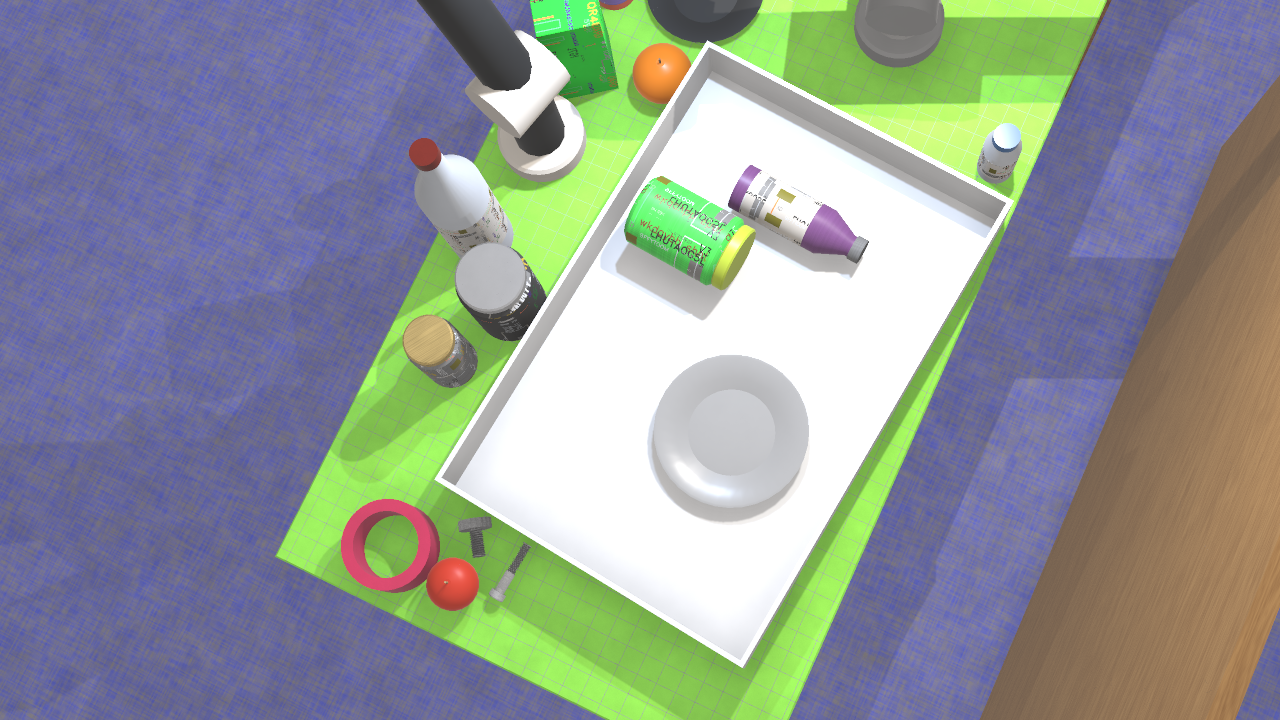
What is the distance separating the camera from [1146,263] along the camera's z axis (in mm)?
2588

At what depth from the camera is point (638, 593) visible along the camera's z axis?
171.4 cm

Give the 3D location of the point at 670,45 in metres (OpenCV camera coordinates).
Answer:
(0.036, -0.374, 1.792)

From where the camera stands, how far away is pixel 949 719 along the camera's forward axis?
97.09 inches

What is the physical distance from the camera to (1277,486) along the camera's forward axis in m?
1.267

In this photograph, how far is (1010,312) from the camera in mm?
2594

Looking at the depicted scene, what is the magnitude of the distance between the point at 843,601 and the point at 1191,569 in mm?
1113

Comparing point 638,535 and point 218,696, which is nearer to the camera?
point 638,535

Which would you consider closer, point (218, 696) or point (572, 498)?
point (572, 498)

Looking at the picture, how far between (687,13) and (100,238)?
1.425 metres

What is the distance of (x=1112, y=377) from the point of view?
2554mm

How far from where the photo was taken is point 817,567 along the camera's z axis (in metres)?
1.703

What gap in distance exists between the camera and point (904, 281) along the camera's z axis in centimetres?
175.8

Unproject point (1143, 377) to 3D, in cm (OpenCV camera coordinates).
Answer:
(77.6, 2.7, 232.5)

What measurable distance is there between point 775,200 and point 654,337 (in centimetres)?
21.3

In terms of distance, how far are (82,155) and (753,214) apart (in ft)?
5.278
